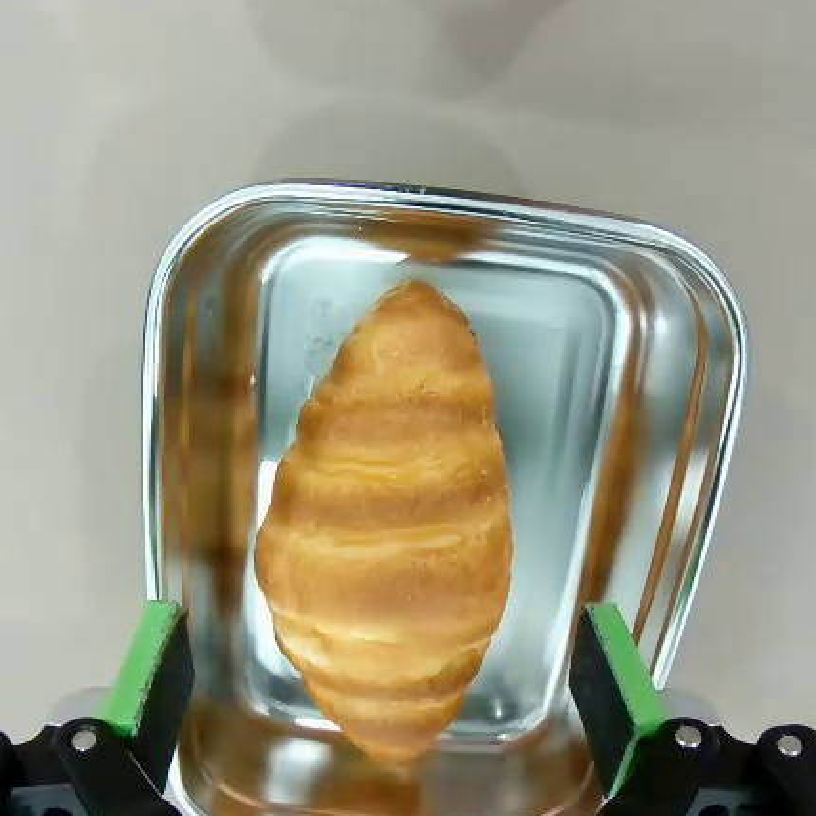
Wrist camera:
How far should the jaws open to grab the bread (centimeters)? A rough figure will do. Number only.
Answer:
6
distance from camera to the bread (centimeters)? A rough figure will do. Number only.
Answer:
16
